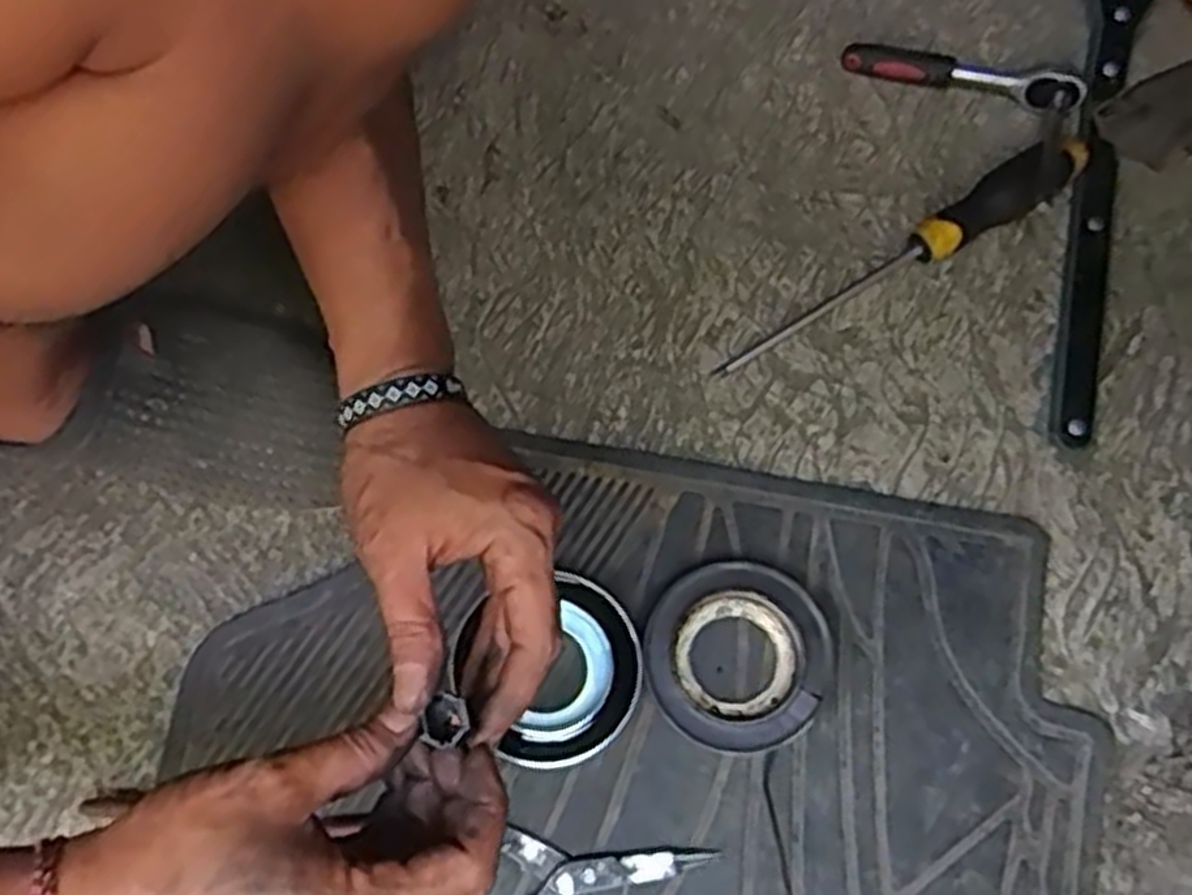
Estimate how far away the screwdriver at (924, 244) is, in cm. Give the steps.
Edge pixels: (727, 374), (1073, 138)
Real size across the view ~ 23.8 cm
Apparent size = sqrt((1073 - 727)**2 + (374 - 138)**2) = 419 px
Focal length ~ 1010 px
Depth = focal length * real size / apparent size = 1010 * 23.8 / 419 = 57.4 cm
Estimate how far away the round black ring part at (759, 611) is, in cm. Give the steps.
Edge pixels: (738, 559), (738, 754)
Real size across the view ~ 10.0 cm
Apparent size = 754 - 559 = 195 px
Depth = focal length * real size / apparent size = 1010 * 10.0 / 195 = 51.8 cm
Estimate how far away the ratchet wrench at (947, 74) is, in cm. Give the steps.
Edge pixels: (839, 60), (1087, 95)
Real size across the view ~ 15.2 cm
Apparent size = sqrt((1087 - 839)**2 + (95 - 60)**2) = 250 px
Depth = focal length * real size / apparent size = 1010 * 15.2 / 250 = 61.4 cm
